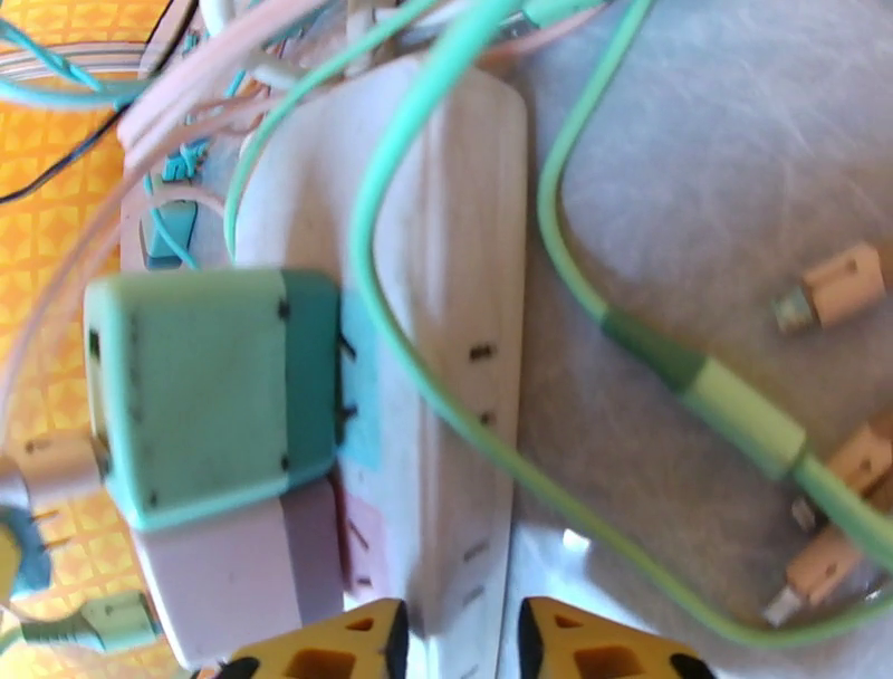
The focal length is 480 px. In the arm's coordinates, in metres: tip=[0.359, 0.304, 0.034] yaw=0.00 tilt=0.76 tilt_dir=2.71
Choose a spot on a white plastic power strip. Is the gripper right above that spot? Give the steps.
White plastic power strip: pixel (429, 505)
Spot straight below the gripper: (473, 597)
Offset right in the picture: about -0.004 m
Offset up in the picture: about 0.025 m
Picture right, in the arm's axes = (cos(yaw), sin(yaw)) = (cos(0.00), sin(0.00)) = (1.000, 0.000)
Picture up, in the arm's axes = (-sin(yaw), cos(yaw)) = (0.000, 1.000)
Move = offset right * picture right + offset up * picture up = -0.004 * (1.000, 0.000) + 0.025 * (0.000, 1.000) = (-0.004, 0.025) m
New position = tip + move = (0.359, 0.304) + (-0.004, 0.025) = (0.355, 0.329) m
Length of the move = sqrt((-0.004)^2 + 0.025^2) = 0.025 m
Lined up (within 0.02 m)? 0.025 >= 0.02, so no
